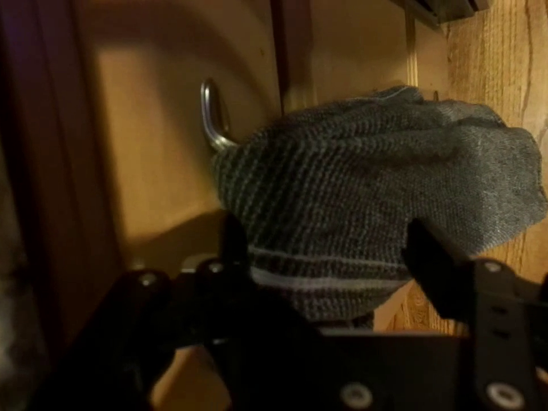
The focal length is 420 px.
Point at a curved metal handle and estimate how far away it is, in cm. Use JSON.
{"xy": [216, 126], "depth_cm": 16.2}
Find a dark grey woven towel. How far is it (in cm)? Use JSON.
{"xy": [380, 158], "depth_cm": 18.7}
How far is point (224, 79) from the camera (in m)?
0.171
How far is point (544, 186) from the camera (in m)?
0.768
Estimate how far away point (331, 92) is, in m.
0.278
